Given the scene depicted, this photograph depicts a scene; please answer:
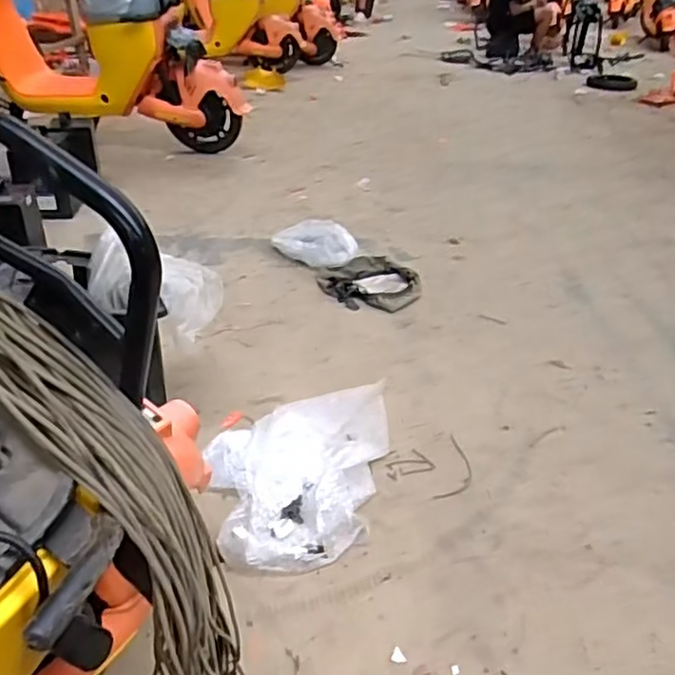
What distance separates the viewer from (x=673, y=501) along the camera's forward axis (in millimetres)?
1188

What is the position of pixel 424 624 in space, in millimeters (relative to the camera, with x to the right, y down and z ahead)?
(130, 427, 958)

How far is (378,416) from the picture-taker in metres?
1.362

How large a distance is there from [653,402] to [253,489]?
931 mm

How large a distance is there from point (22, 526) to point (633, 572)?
977mm

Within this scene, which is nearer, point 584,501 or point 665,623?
point 665,623

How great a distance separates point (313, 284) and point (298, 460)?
0.772 m

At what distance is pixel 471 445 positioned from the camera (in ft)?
4.242

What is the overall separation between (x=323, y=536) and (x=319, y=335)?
698 millimetres

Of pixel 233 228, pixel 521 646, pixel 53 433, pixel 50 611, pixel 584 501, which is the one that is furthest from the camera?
pixel 233 228

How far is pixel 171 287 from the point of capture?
3.768 ft

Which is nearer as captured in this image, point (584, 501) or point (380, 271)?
point (584, 501)

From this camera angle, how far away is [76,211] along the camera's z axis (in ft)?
7.357

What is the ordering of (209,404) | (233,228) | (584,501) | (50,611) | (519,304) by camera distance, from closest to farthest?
(50,611) → (584,501) → (209,404) → (519,304) → (233,228)

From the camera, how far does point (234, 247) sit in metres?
2.038

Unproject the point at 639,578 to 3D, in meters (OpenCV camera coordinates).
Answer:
(0.488, 0.389, 1.037)

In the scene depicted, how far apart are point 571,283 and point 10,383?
1896mm

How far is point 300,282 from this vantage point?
6.159 ft

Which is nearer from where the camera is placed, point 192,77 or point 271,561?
point 271,561

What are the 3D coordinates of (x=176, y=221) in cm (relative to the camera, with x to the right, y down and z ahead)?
(-54.8, -39.6, 218.9)

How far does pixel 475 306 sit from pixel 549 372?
0.341 m

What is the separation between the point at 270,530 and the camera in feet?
3.533

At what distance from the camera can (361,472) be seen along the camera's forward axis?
1.196m
